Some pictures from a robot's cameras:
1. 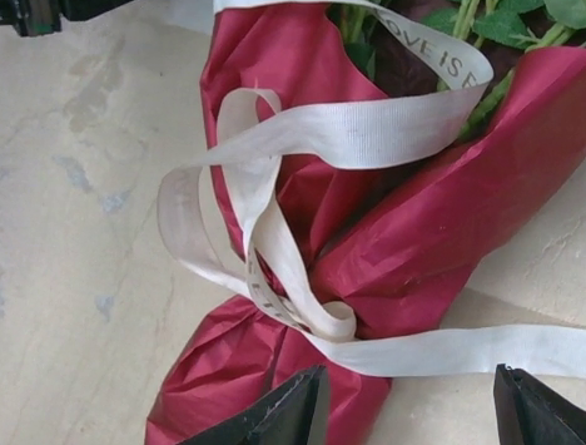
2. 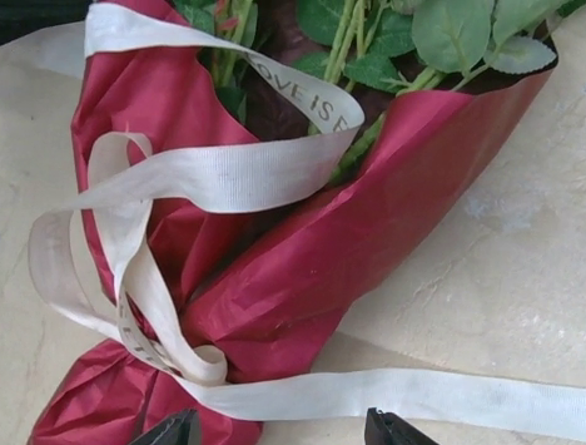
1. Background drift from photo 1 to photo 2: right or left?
left
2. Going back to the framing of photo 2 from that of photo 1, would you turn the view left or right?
right
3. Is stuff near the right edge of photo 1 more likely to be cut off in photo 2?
no
